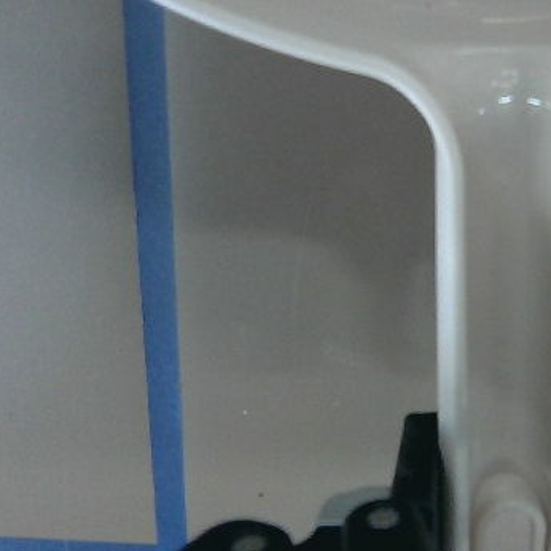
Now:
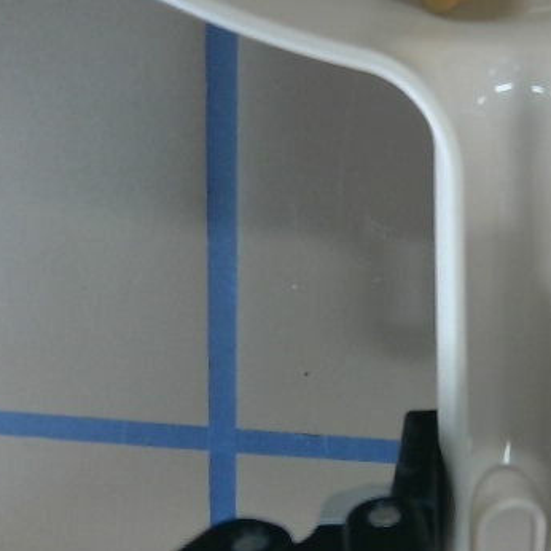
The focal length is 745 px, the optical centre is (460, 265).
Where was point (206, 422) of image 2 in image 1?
[154, 540]
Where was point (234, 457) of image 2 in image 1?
out of view
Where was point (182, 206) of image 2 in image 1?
[115, 331]
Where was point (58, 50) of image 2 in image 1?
out of view
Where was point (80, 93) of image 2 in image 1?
out of view
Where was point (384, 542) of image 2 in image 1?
on the gripper
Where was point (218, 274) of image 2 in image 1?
[160, 398]
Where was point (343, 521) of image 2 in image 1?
on the gripper
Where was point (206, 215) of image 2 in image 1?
[143, 340]
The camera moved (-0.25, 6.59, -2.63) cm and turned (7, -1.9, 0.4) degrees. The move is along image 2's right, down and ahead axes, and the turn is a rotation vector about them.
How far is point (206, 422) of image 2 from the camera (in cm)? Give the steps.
In image 1: (154, 540)
Lens distortion: small
Corrected for the turn = (154, 540) rotated by (-7, 1.9, -0.4) degrees = (169, 646)
Disparity in y = 646 − 422 = 224 px
Pixels from centre = 646 − 265 = 381 px
Depth = (focal length × move down − pixels from centre × move ahead) / disparity = (745 × 6.59 − 381 × (-2.63)) / 224 = (4909.55 − (-1002.03)) / 224 = 5911.58 / 224 = 26.4 cm
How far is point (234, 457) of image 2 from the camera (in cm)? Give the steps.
In image 1: out of view, so can't triangulate
Estimated depth ≈ 26.9 cm
